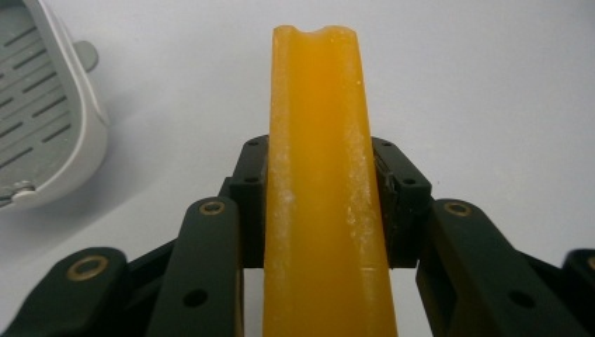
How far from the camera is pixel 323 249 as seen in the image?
3.01 inches

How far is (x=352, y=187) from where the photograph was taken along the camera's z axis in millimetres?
85

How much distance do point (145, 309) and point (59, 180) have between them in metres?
0.12

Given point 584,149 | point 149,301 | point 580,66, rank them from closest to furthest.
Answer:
point 149,301, point 584,149, point 580,66

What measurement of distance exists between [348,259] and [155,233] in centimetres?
15.4

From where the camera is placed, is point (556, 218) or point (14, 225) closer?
point (14, 225)

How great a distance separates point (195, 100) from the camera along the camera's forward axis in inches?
8.57

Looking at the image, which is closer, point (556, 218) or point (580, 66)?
point (556, 218)

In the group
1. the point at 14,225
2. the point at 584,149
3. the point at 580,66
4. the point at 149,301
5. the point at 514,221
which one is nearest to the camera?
the point at 149,301

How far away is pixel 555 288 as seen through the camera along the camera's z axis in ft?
0.21

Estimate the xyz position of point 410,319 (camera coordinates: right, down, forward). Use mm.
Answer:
(72, 96, 193)

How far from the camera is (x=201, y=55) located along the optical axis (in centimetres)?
22.8

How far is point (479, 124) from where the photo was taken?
241 millimetres

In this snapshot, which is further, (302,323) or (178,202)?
(178,202)

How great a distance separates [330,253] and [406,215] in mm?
23

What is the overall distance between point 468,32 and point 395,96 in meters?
0.10

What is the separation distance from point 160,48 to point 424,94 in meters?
0.21

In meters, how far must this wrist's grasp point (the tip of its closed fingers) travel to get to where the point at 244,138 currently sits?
0.12

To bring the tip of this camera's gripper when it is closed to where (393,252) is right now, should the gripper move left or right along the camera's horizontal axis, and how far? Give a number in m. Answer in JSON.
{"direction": "right", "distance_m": 0.017}

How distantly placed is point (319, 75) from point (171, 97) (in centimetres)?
14.8

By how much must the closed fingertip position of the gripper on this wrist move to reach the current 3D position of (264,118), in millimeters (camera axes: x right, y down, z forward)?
(-34, -38, 108)

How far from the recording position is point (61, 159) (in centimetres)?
14.6

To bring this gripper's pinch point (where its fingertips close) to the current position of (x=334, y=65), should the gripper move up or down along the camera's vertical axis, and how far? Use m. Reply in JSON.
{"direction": "up", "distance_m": 0.039}

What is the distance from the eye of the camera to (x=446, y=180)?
22.3 cm

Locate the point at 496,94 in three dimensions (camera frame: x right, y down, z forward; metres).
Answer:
(0.165, -0.061, 0.251)

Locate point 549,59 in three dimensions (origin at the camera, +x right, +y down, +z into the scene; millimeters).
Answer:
(223, -97, 268)

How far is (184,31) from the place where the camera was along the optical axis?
0.761 feet
